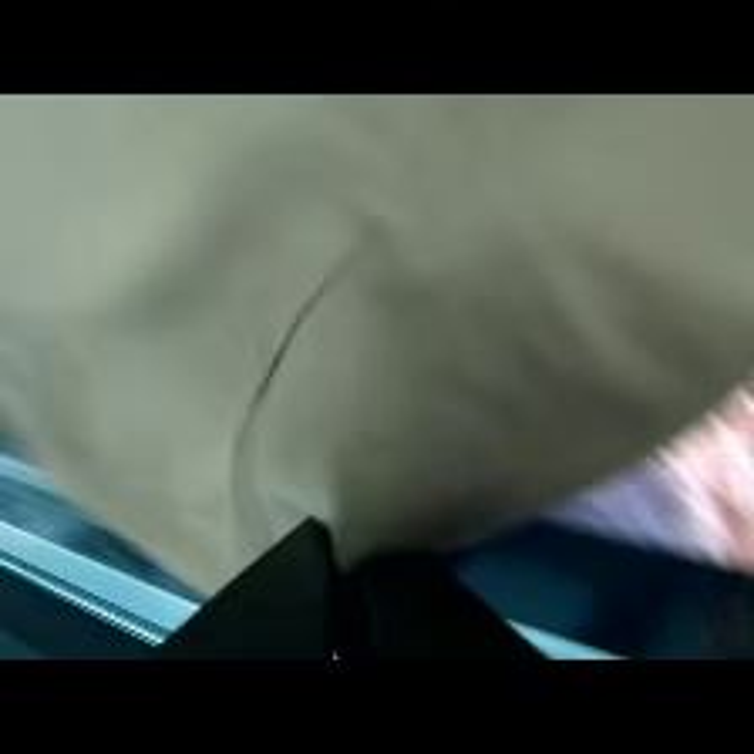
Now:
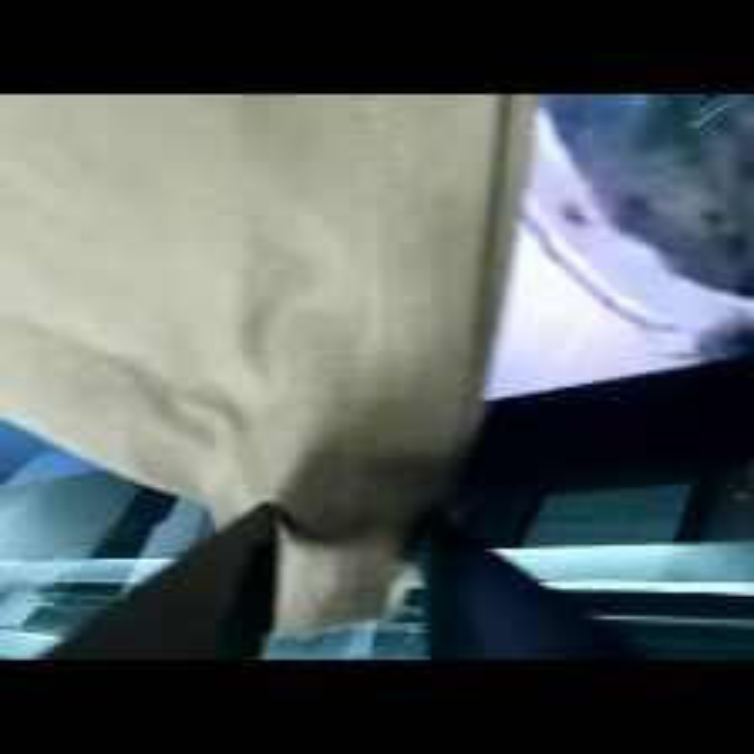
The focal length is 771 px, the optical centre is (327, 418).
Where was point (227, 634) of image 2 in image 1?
on the gripper
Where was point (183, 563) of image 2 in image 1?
on the gripper
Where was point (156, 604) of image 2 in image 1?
on the gripper
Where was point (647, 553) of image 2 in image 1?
out of view
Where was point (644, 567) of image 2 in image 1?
out of view
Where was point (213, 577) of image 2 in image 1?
on the gripper
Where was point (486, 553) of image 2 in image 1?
on the gripper
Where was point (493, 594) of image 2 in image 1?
on the gripper
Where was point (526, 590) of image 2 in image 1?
on the gripper
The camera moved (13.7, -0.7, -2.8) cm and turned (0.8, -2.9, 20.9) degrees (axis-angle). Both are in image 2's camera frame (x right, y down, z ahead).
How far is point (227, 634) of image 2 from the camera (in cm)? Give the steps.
Same point in image 1: it moves with the camera, so can't triangulate
Depth: about 12.2 cm
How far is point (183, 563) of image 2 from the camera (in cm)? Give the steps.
Same point in image 1: it moves with the camera, so can't triangulate
Depth: about 13.0 cm
